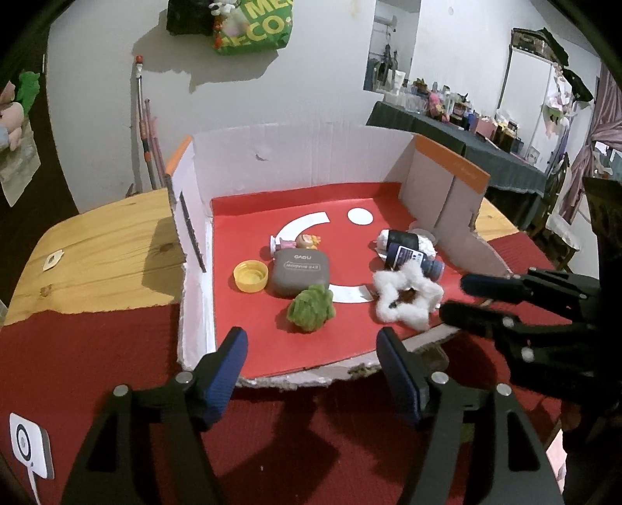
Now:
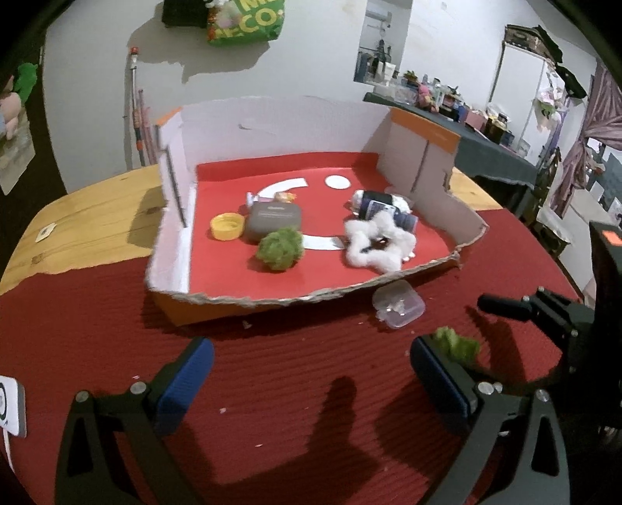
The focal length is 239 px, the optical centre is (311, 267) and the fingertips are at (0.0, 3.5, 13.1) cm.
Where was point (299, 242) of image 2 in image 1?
[330, 303]
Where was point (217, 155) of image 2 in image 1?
[233, 188]
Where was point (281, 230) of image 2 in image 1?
[311, 289]
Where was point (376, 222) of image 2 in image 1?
[405, 272]
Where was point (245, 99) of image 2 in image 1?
[260, 127]
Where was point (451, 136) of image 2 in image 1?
[480, 175]
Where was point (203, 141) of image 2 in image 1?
[217, 174]
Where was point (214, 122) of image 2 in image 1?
[228, 153]
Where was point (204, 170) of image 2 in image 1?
[219, 204]
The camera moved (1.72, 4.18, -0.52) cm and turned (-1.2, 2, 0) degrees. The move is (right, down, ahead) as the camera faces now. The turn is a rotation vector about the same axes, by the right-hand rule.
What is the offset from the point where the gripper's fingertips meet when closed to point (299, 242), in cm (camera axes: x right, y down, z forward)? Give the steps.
Match in image 1: (330, 303)
Lens distortion: small
With the camera's turn undone = (330, 303) rotated by (1.2, -2, 0) degrees = (322, 298)
Parallax in y = 298 − 242 = 56 px
Pixels from centre = 298 − 267 = 31 px
Depth = (focal length × move down − pixels from centre × move ahead) ÷ parallax = (239 × 4.18 − 31 × (-0.52)) ÷ 56 = (999.02 − (-16.12)) ÷ 56 = 1015.14 ÷ 56 = 18.1 cm
Right of the camera = (x − centre x) × depth ÷ focal length = (299 − 311) × 18.1 ÷ 239 = -0.9 cm
Down from the camera = (y − centre y) × depth ÷ focal length = (242 − 267) × 18.1 ÷ 239 = -1.9 cm
From the fingertips = (right, down, depth) − fingertips = (-0.9, -1.9, 18.1) − (0.0, 3.5, 13.1) = (-0.9, -5.4, 5.0) cm
If I closed now, would that point be between the fingertips? no
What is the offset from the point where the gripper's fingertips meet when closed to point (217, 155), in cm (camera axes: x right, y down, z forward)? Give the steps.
Match in image 1: (233, 188)
Lens distortion: too large to triangulate
Estimated depth ≈ 25.4 cm
Right of the camera ≈ -11.5 cm
Down from the camera ≈ -13.8 cm
From the fingertips = (right, down, depth) − fingertips = (-11.5, -13.8, 25.4) − (0.0, 3.5, 13.1) = (-11.5, -17.3, 12.3) cm
If I closed now, would that point be between the fingertips? no
